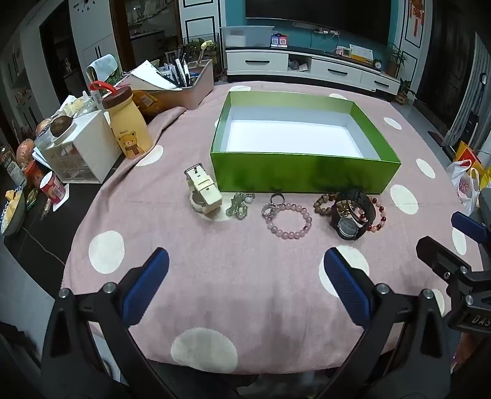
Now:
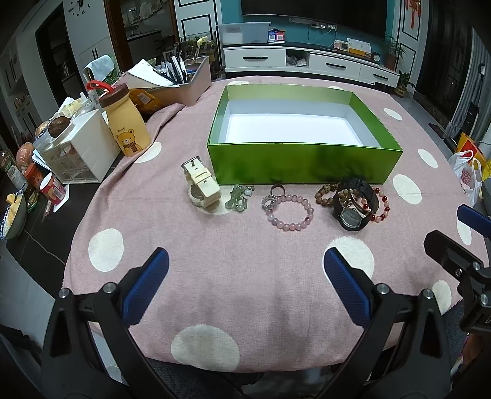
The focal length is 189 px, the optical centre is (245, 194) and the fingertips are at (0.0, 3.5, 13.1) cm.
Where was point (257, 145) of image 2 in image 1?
[259, 154]
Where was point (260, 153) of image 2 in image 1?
[261, 162]
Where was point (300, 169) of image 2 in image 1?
[300, 178]
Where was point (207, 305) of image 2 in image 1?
[207, 310]
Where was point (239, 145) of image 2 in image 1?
[242, 154]
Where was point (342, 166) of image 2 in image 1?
[341, 177]
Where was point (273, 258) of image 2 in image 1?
[272, 265]
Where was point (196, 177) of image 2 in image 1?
[199, 184]
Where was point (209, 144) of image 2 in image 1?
[213, 152]
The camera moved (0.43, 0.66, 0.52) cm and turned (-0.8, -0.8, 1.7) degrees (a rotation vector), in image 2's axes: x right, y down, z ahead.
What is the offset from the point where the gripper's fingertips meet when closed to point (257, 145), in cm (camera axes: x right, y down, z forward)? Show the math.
In image 1: (259, 154)
Lens distortion: small
With the camera's turn undone = (259, 154) rotated by (0.8, 0.8, -1.7) degrees = (260, 151)
Disparity in y = 151 - 145 = 6 px, too small to triangulate
Estimated depth ≈ 21.2 cm
Right of the camera ≈ 1.4 cm
Down from the camera ≈ -5.7 cm
Offset = (right, down, depth) - fingertips = (1.4, -5.7, 21.2) - (0.0, 3.5, 13.1) = (1.4, -9.2, 8.1) cm
Is that point where the fingertips would close? no
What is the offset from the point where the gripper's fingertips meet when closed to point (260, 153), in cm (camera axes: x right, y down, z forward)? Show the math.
In image 1: (261, 162)
Lens distortion: small
With the camera's turn undone = (261, 162) rotated by (0.8, 0.8, -1.7) degrees = (263, 159)
Disparity in y = 159 - 153 = 6 px, too small to triangulate
Estimated depth ≈ 22.3 cm
Right of the camera = (x - centre x) × depth / focal length = (260 - 245) × 22.3 / 189 = 1.8 cm
Down from the camera = (y - centre y) × depth / focal length = (153 - 194) × 22.3 / 189 = -4.8 cm
Offset = (right, down, depth) - fingertips = (1.8, -4.8, 22.3) - (0.0, 3.5, 13.1) = (1.8, -8.3, 9.2) cm
Is that point where the fingertips would close? no
